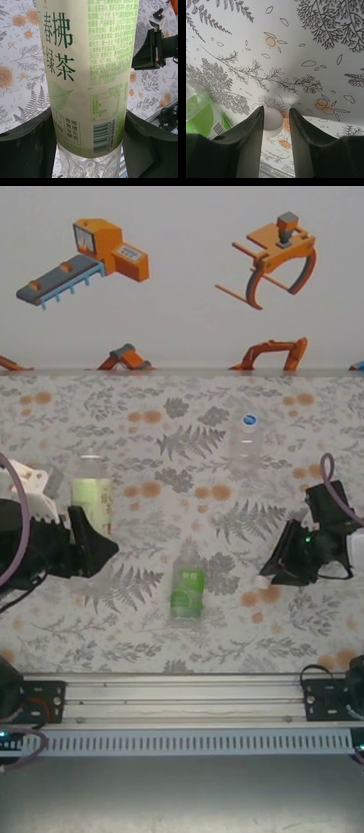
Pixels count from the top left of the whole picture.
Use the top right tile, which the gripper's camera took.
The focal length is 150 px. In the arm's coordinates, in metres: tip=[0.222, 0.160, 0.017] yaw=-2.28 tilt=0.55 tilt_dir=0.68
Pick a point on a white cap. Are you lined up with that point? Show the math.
White cap: at (272, 122)
Going straight down, the gripper lands at: (280, 105)
Error right in the image ≈ 0.000 m
Error up in the image ≈ -0.009 m
Image right, in the arm's axes = (cos(yaw), sin(yaw)) = (cos(-2.28), sin(-2.28)) = (-0.651, -0.759)
Image up, in the arm's axes = (-sin(yaw), cos(yaw)) = (0.759, -0.651)
Move = error right × image right + error up × image up = 0.000 × (-0.651, -0.759) + (-0.009) × (0.759, -0.651) = (-0.007, 0.006) m
Goal = tip + move = (0.222, 0.160) + (-0.007, 0.006) = (0.215, 0.166) m
Length of the move = √((-0.007)² + 0.006²) = 0.009 m
Lined up (within 0.02 m)? 0.009 < 0.02, so yes
